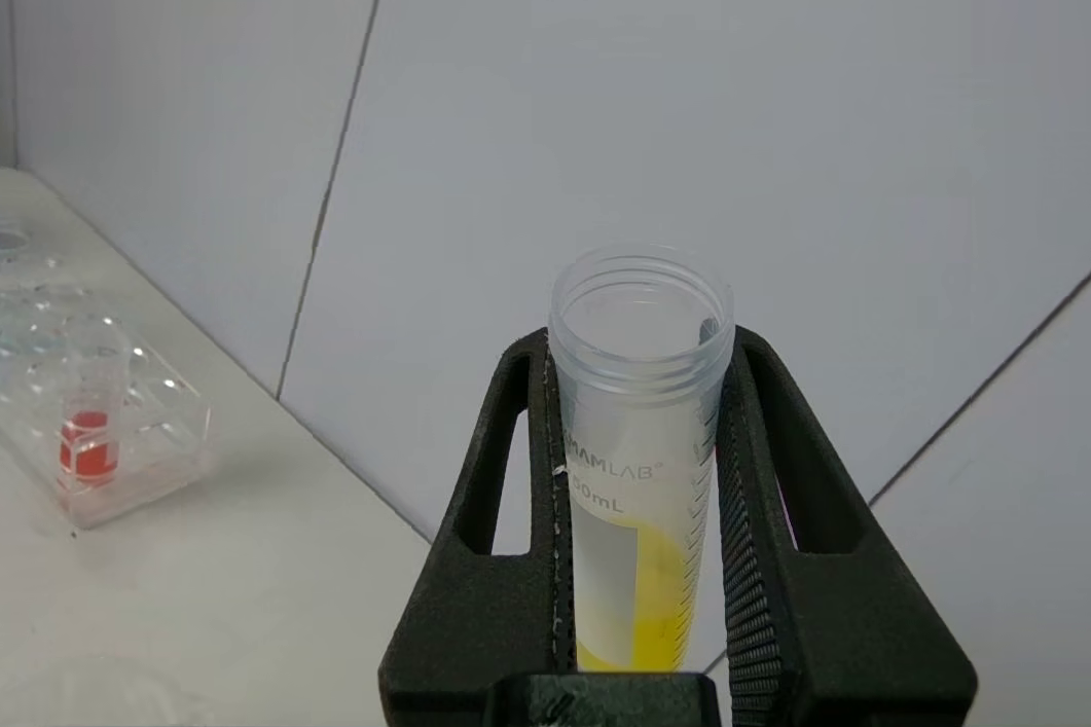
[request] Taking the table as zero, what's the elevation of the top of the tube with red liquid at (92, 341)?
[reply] 10.0 cm.
